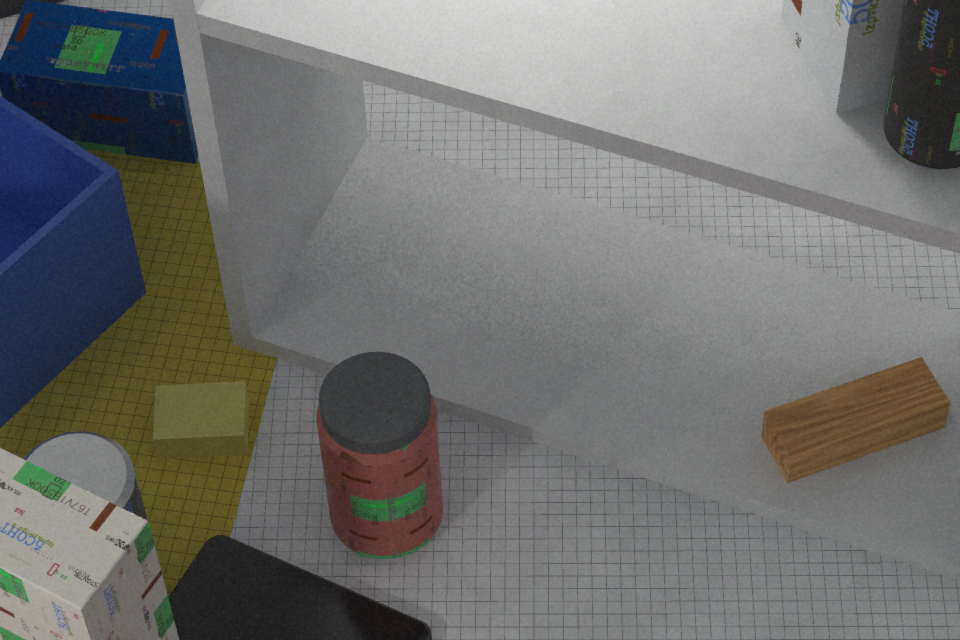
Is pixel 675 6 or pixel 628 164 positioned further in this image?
pixel 628 164

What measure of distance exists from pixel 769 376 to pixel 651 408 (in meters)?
0.076

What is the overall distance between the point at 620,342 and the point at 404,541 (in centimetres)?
19.5

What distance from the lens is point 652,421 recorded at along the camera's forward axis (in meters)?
1.406

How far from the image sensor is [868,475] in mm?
1380

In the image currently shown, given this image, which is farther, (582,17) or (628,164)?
(628,164)

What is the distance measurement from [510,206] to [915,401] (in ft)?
0.972

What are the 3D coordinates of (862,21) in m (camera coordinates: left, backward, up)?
(-0.183, -1.120, 0.143)

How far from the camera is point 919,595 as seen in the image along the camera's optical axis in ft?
4.421

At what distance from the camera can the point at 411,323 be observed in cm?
145.5

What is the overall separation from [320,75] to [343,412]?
24.8cm

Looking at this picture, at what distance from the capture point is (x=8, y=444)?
1.426 meters

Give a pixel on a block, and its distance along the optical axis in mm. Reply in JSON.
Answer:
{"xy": [854, 419], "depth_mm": 1372}

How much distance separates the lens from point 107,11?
1.548m

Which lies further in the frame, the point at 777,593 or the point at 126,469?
the point at 777,593

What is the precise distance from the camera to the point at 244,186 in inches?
53.64

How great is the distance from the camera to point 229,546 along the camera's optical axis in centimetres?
136.9

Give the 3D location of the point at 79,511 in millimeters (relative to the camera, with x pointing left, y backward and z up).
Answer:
(196, -1145, -94)
